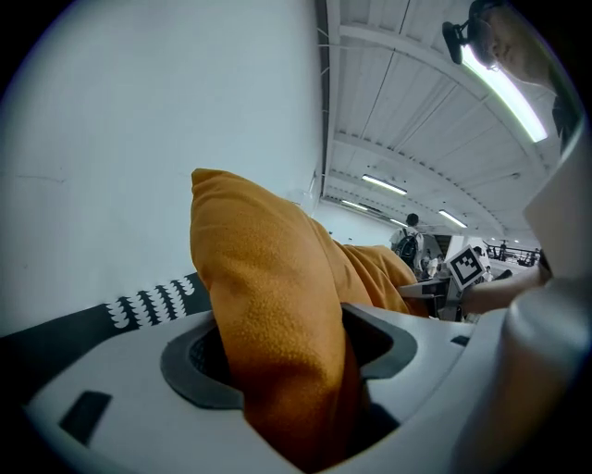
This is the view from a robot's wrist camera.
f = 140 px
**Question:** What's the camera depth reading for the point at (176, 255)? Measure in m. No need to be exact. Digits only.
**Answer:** 0.40

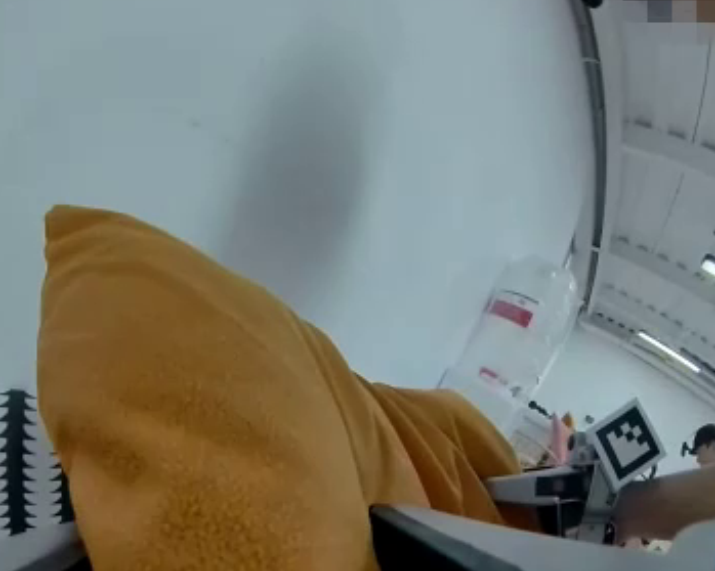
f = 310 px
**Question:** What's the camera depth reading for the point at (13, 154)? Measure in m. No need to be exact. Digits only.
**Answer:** 0.18

